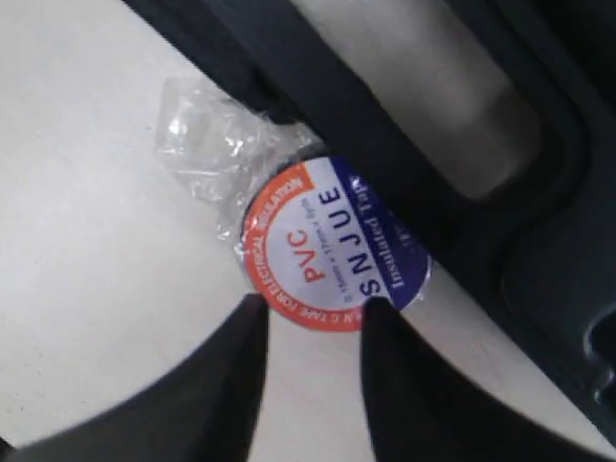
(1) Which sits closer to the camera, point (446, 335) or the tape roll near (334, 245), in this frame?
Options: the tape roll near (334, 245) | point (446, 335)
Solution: the tape roll near (334, 245)
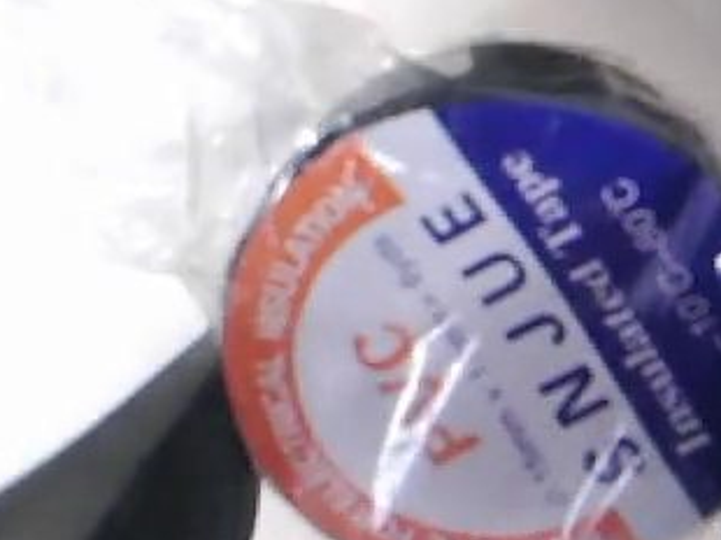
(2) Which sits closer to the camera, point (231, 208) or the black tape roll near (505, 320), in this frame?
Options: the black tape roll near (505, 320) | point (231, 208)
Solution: the black tape roll near (505, 320)
